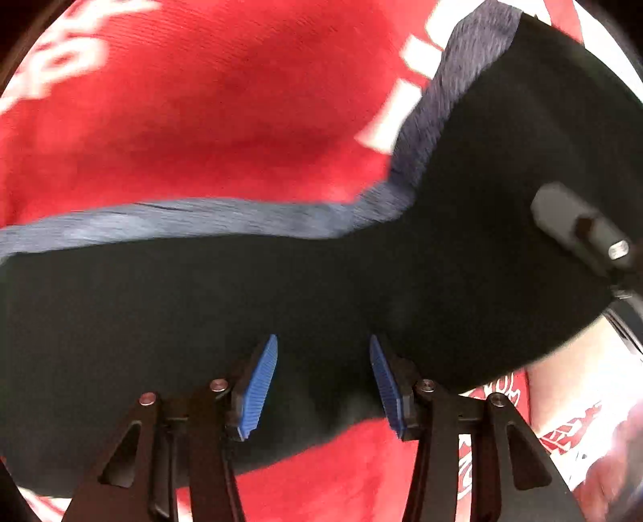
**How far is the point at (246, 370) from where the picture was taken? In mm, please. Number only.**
87

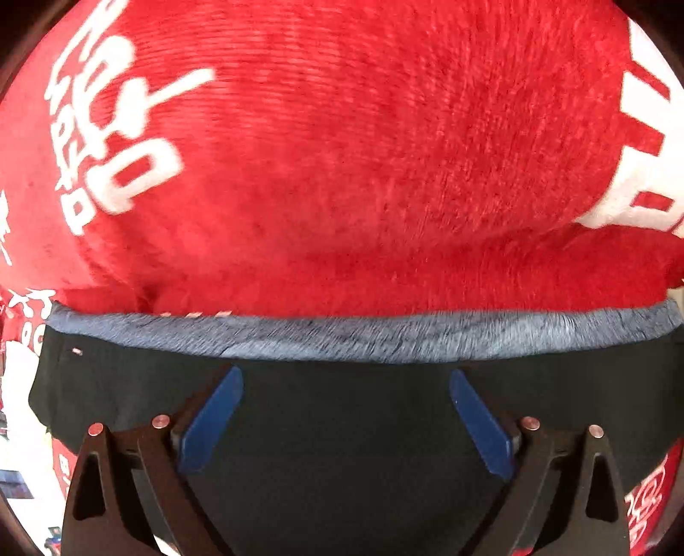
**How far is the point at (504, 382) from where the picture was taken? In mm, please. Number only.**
150

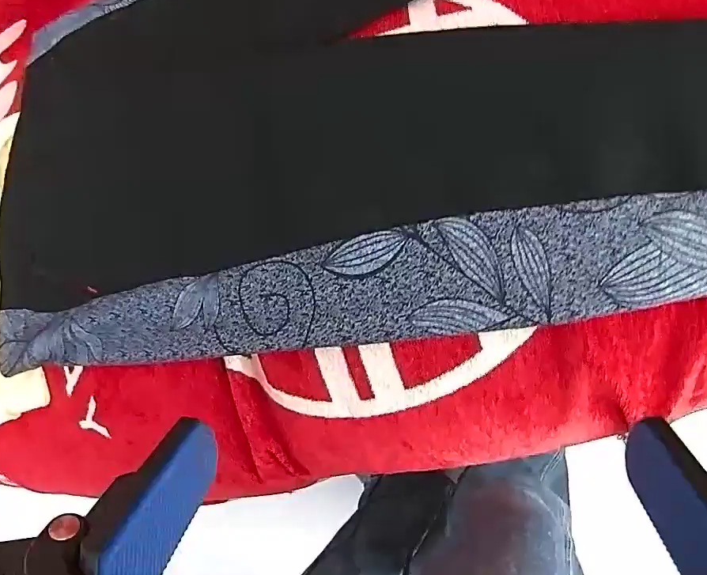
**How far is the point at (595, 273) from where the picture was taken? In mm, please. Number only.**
225

